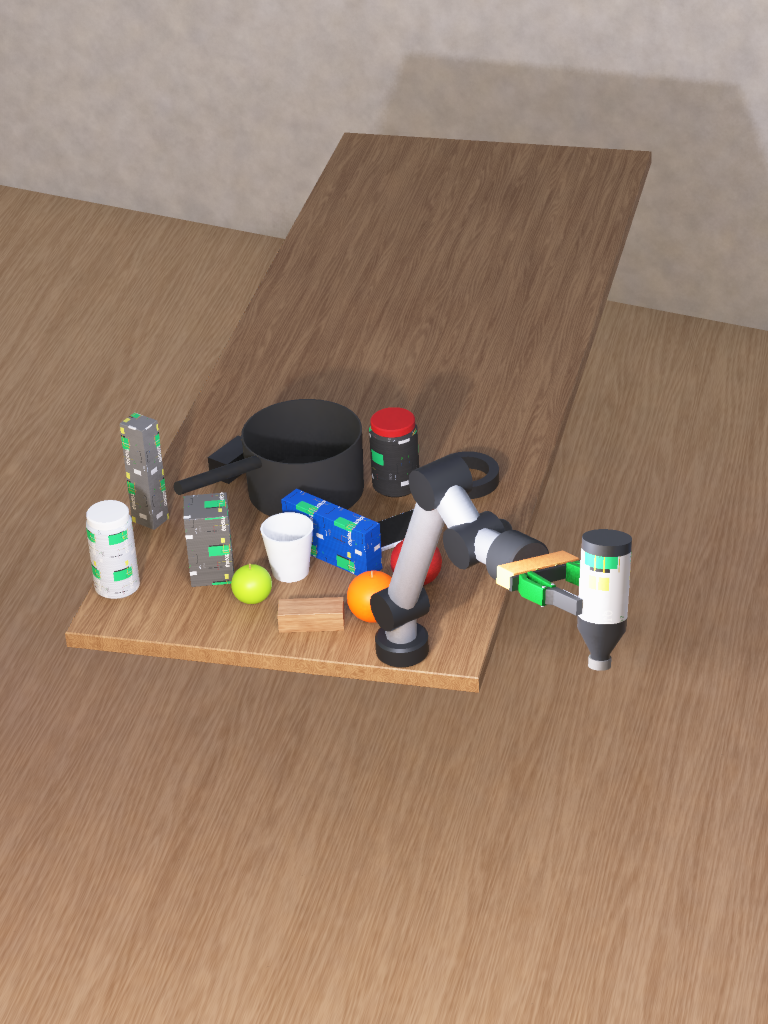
Estimate the true distance between the box located at (144, 470) and the jar located at (393, 450). Answer: The straight-line distance between the box located at (144, 470) and the jar located at (393, 450) is 41 centimeters.
Need depth of the box located at (144, 470) from the camera. Answer: Relative to the camera, the box located at (144, 470) sits at a depth of 398 centimeters.
From the camera's point of view, is the bottle located at (604, 592) more than 200 centimeters away? (yes/no) Answer: Yes.
Looking at this photo, what's the depth of the jar located at (393, 450)? Answer: The distance between the camera and the jar located at (393, 450) comes out to 403 centimeters.
For the surface at (98, 550) and the surface at (120, 495), which is farther from the camera? Answer: Measured from the camera, the farther of the surface at (98, 550) and the surface at (120, 495) is the surface at (120, 495).
